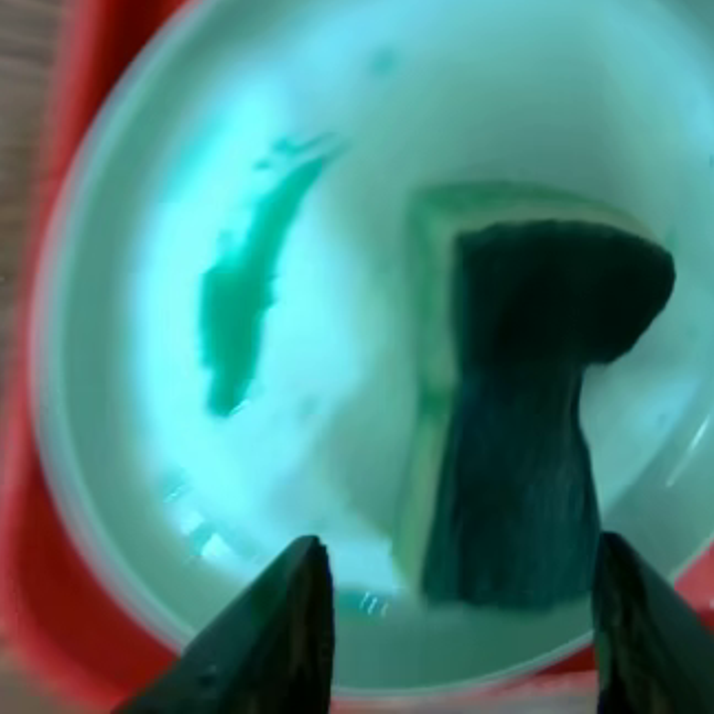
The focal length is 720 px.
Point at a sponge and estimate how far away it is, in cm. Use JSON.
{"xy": [543, 274], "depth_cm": 14.3}
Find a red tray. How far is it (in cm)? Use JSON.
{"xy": [78, 640], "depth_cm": 15.3}
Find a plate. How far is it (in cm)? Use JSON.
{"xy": [563, 53], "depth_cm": 15.7}
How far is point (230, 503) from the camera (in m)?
0.163
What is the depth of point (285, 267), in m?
0.150
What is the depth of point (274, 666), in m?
0.068
